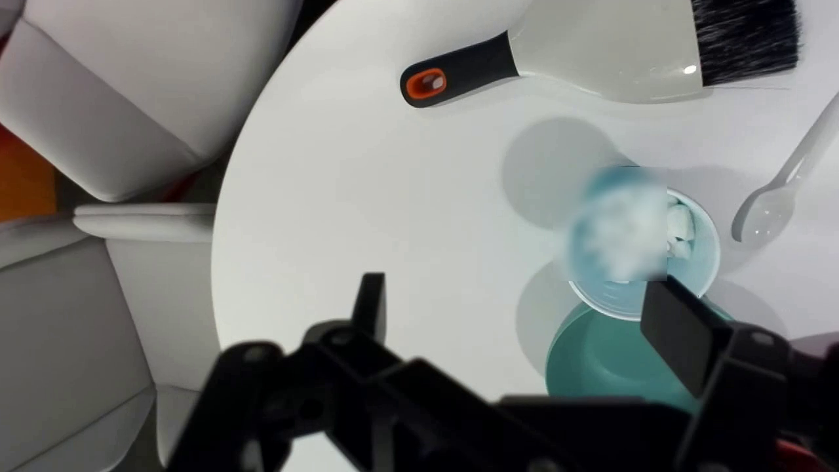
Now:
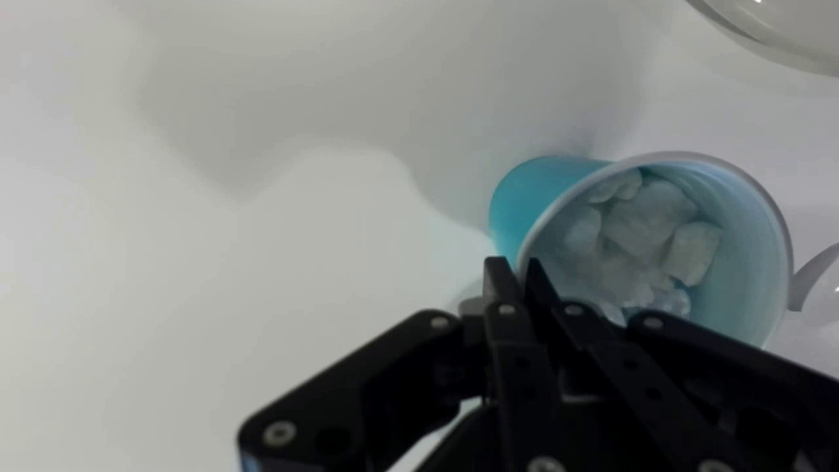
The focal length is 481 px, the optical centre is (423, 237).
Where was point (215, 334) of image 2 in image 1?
[393, 346]
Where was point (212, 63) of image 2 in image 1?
[349, 203]
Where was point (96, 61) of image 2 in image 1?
[294, 220]
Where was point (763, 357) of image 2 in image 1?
on the gripper
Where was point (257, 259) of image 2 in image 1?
[403, 298]
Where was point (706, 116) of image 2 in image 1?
[629, 143]
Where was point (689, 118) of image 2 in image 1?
[619, 148]
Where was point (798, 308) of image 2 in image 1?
[742, 237]
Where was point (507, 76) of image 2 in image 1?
[503, 160]
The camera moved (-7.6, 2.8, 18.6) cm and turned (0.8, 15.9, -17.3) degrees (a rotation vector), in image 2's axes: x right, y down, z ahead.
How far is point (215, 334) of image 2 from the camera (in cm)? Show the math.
Match in image 1: (393, 346)
Lens distortion: small
Corrected for the turn = (393, 346) rotated by (-0.8, -15.9, 17.3) degrees = (219, 325)
Shift in y = 325 - 334 = -9 px, too small to triangulate
Depth ≈ 32.1 cm
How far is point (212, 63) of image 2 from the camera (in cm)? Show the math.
Match in image 1: (349, 203)
Lens distortion: small
Corrected for the turn = (349, 203) rotated by (-0.8, -15.9, 17.3) degrees = (219, 164)
Shift in y = 164 - 63 = 101 px
Pixels from centre = 164 - 237 = -73 px
Depth = (focal length * move down - pixels from centre * move ahead) / shift = (481 * 2.8 - (-73) * 18.6) / 101 = (1346.8 - (-1357.8)) / 101 = 2704.6 / 101 = 26.8 cm
